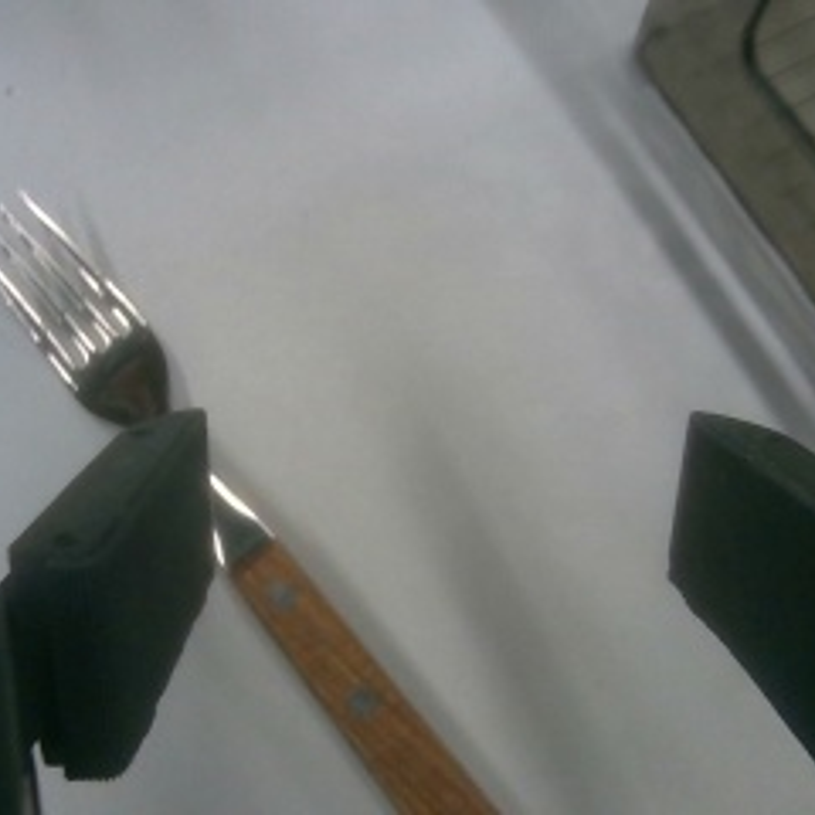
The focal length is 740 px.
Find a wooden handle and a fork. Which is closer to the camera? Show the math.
Wooden handle: pixel (415, 769), depth ~ 14.6 cm
Fork: pixel (93, 337), depth ~ 18.4 cm
Compare the depths: 14.6 < 18.4
Answer: wooden handle
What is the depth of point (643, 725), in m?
0.156
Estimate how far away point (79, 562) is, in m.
0.066
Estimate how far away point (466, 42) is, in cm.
20.3
